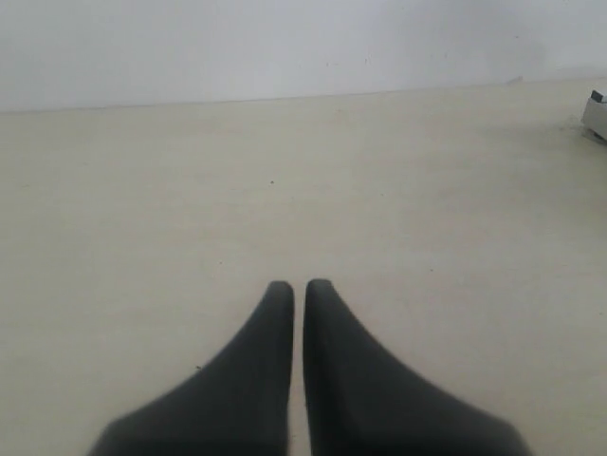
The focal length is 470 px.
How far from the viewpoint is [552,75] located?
2.246 feet

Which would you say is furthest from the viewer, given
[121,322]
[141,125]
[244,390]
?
[141,125]

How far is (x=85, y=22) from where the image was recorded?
59.2cm

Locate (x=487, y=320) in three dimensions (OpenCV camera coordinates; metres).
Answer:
(0.132, 0.080, 0.332)

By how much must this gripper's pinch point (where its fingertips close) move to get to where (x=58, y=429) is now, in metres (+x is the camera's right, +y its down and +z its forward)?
(-0.145, 0.099, 0.158)

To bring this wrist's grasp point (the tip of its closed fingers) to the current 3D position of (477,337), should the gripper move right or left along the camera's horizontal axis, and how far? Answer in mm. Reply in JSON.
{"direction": "right", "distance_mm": 118}

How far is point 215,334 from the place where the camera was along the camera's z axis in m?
0.33

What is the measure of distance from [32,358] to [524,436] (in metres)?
0.31

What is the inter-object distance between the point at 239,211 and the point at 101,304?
148 millimetres

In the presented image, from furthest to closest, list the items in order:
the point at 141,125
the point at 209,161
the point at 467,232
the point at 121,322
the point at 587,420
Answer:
the point at 141,125, the point at 209,161, the point at 467,232, the point at 121,322, the point at 587,420

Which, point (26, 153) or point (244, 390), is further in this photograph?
point (26, 153)

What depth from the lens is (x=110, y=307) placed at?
355mm

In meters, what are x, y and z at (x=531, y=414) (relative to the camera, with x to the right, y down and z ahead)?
(0.134, 0.121, 0.275)

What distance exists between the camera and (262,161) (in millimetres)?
528

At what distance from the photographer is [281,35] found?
0.62 meters

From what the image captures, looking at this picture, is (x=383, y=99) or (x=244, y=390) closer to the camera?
(x=244, y=390)

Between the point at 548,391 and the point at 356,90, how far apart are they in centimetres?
48.4

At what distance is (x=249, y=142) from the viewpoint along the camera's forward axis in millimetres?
570

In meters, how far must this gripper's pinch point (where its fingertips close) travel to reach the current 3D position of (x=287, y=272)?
0.26

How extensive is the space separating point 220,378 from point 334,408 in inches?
0.75

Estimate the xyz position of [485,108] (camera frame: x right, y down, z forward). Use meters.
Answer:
(0.242, -0.129, 0.621)

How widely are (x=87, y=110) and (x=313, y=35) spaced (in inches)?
13.05

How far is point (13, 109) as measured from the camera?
2.150ft

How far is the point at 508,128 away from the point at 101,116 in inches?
20.96

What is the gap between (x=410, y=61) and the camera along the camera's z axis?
655mm

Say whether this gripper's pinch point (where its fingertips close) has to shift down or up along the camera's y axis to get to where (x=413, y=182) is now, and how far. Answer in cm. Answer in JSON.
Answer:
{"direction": "up", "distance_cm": 5.7}

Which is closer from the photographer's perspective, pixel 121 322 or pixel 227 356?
pixel 227 356
